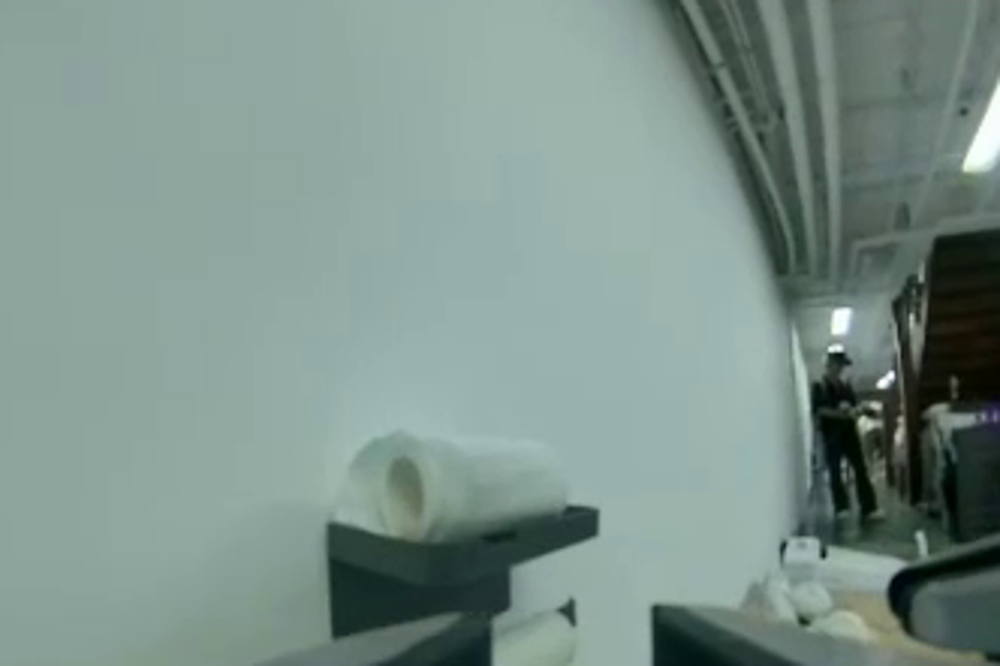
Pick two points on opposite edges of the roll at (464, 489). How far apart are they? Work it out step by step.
Actual span ~ 13.3 cm
Endpoints: (346, 484), (568, 495)
Span in pixels = sqrt((568 - 346)**2 + (495 - 484)**2) = 222 px
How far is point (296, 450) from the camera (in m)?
0.223
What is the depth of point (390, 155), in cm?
29.4
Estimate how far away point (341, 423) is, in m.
0.249
